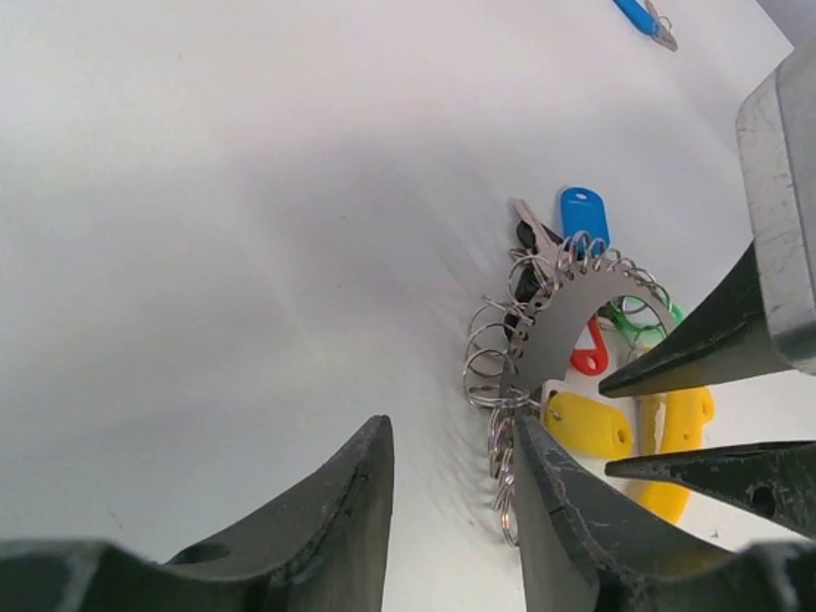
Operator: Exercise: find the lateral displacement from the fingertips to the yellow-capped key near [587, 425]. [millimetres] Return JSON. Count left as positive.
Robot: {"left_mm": -51}
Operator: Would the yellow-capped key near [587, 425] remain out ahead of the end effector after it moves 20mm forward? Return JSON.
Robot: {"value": true}
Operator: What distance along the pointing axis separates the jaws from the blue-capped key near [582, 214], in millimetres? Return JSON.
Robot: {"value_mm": 168}
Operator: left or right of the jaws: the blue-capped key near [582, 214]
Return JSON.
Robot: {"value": "right"}
